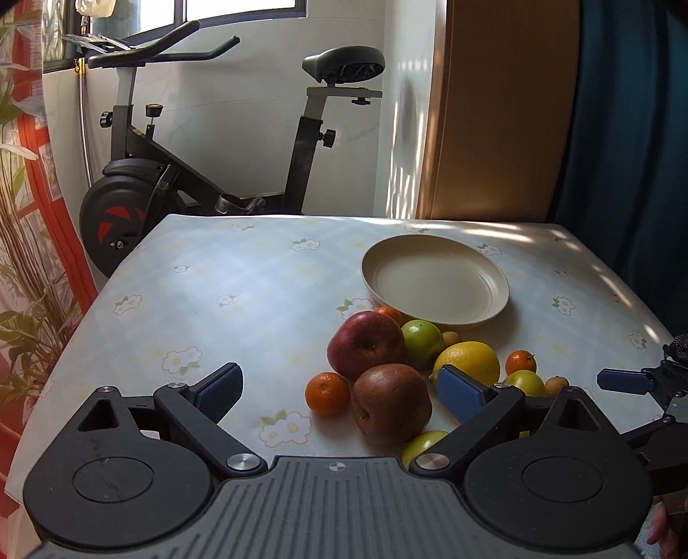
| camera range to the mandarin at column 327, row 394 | 252 mm. |
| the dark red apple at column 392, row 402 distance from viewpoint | 215 mm. |
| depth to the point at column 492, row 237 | 543 mm. |
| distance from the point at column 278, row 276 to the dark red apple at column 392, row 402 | 262 mm. |
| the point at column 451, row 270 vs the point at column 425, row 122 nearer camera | The point at column 451, row 270. |
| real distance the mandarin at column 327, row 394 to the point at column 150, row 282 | 323 mm. |
